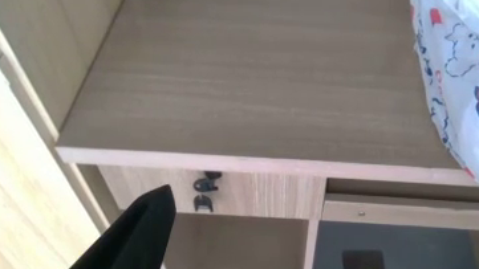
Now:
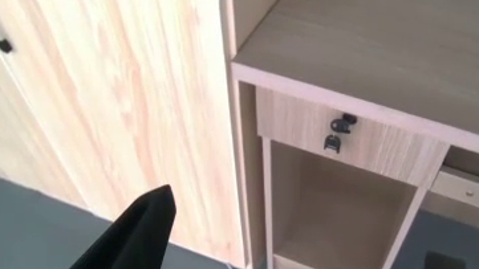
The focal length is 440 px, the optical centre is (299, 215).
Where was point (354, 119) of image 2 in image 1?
[219, 174]
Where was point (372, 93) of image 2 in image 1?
[227, 144]
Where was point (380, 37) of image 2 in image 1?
[222, 74]
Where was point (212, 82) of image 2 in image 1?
[42, 171]
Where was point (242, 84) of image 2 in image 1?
[80, 166]
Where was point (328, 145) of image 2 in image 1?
[198, 205]
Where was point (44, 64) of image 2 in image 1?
out of view
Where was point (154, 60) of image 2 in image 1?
out of view
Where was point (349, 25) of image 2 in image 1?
[185, 67]
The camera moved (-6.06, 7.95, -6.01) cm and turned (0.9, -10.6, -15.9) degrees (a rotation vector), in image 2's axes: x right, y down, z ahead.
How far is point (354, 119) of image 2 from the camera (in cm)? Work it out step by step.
In image 1: (219, 174)
Lens distortion: small
Corrected for the turn = (219, 174) rotated by (-0.9, 10.6, 15.9) degrees = (313, 173)
Disparity in y = 173 - 119 = 54 px
Pixels from centre = 173 - 215 = -42 px
Depth = (focal length × move down - pixels from centre × move ahead) / disparity = (440 × 7.95 - (-42) × (-6.01)) / 54 = (3498 - 252.42) / 54 = 3245.58 / 54 = 60.1 cm
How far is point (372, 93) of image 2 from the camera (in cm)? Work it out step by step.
In image 1: (227, 144)
Lens distortion: small
Corrected for the turn = (227, 144) rotated by (-0.9, 10.6, 15.9) degrees = (329, 146)
Disparity in y = 146 - 93 = 53 px
Pixels from centre = 146 - 215 = -69 px
Depth = (focal length × move down - pixels from centre × move ahead) / disparity = (440 × 7.95 - (-69) × (-6.01)) / 53 = (3498 - 414.69) / 53 = 3083.31 / 53 = 58.2 cm
